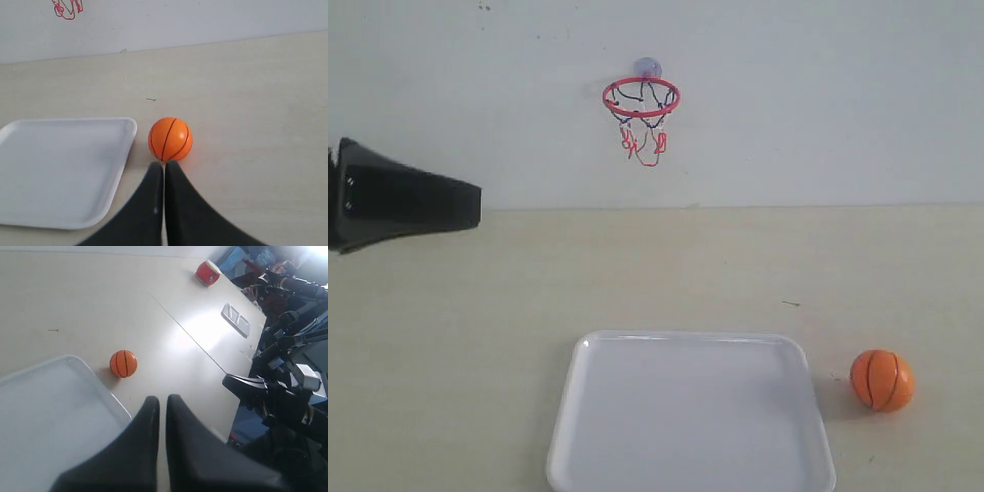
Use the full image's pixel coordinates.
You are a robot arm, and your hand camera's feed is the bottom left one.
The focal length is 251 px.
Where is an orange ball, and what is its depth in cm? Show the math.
Location: (124, 362)
Edges: (110, 364), (137, 364)
Size in pixels = 137 − 110 = 27 px
True size ≈ 5.7 cm
Depth = focal length × true size / size in pixels = 251 × 5.7 / 27 = 53.0 cm
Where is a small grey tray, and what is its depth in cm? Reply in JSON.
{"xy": [236, 319], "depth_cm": 135.2}
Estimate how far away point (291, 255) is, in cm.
259.9
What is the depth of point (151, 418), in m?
0.092
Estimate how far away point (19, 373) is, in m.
0.417
